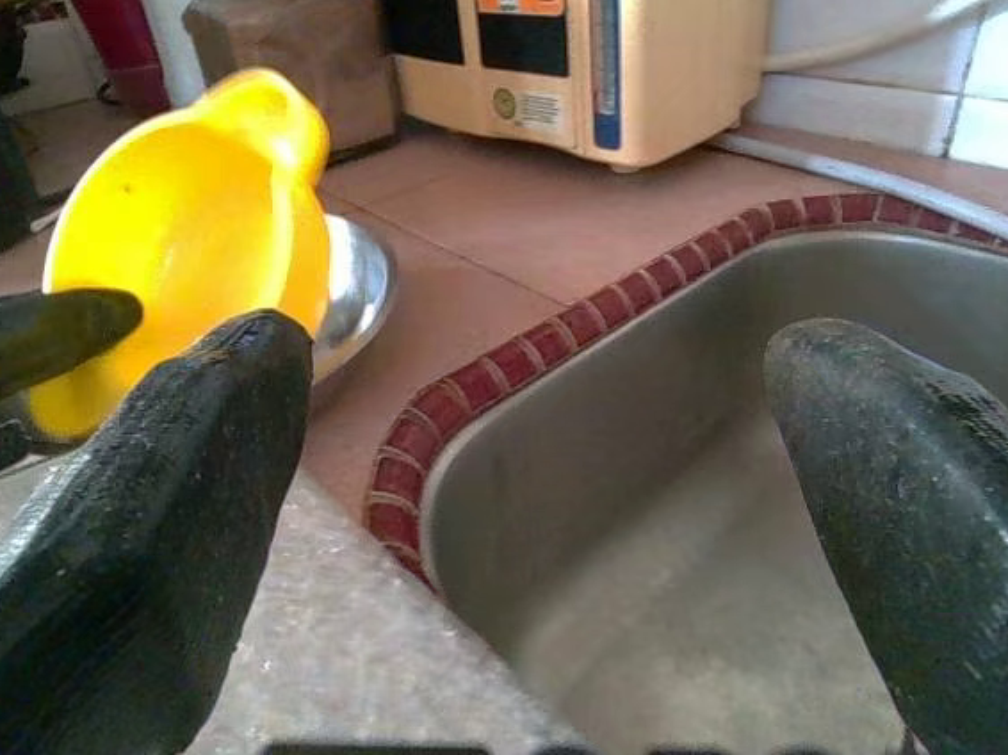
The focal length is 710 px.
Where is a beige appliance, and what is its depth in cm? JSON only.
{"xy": [595, 29], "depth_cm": 36.0}
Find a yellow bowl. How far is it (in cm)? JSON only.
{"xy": [195, 216], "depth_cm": 28.5}
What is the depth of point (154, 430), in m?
0.066
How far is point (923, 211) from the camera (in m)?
0.353
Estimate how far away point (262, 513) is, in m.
0.080
